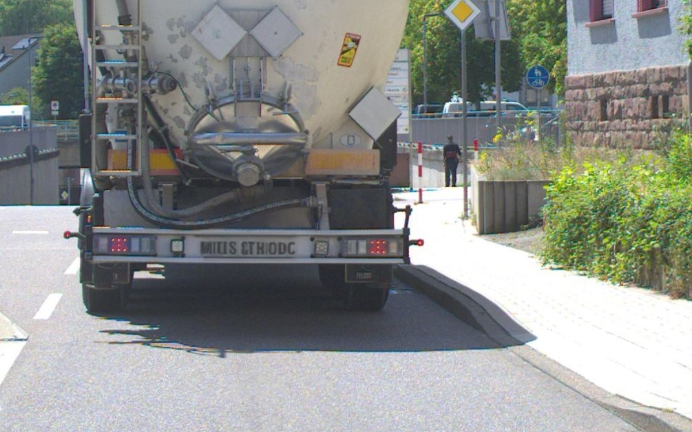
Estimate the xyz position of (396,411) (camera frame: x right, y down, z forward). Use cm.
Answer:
(27, 104, 1262)

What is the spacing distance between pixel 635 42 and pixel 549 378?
20.9m

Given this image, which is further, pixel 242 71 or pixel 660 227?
pixel 660 227

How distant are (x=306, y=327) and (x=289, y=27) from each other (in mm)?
2546

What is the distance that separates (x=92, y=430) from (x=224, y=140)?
483cm

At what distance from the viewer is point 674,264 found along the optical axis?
63.4 ft

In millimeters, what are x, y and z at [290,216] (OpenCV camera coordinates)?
(-406, 2, 17127)

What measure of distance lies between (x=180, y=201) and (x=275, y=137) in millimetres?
1197

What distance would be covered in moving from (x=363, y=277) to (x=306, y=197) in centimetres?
207

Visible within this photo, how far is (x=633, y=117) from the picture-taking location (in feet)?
114

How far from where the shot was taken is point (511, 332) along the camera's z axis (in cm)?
1743

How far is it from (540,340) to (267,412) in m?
4.43

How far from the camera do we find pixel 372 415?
12.5 metres

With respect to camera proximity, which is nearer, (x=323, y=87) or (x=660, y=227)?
(x=323, y=87)

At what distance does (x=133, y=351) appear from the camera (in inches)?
631

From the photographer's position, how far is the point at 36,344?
647 inches

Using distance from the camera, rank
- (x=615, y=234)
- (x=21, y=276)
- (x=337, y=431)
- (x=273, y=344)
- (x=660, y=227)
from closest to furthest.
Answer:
1. (x=337, y=431)
2. (x=273, y=344)
3. (x=660, y=227)
4. (x=615, y=234)
5. (x=21, y=276)

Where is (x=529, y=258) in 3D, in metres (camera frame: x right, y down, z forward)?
(1.86, 0.43, 23.82)

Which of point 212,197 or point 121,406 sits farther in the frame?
point 212,197

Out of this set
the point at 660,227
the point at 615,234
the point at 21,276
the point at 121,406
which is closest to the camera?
the point at 121,406

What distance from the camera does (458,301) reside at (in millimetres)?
20466

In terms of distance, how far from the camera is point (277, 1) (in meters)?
16.7

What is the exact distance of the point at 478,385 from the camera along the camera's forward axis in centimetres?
1397
